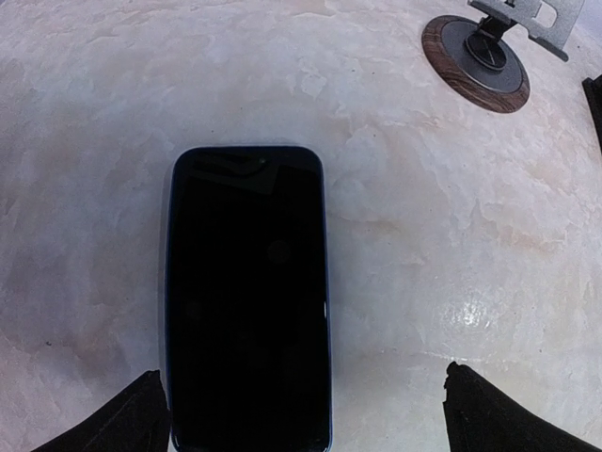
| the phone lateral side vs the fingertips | Left |
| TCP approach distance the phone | 0.05 m |
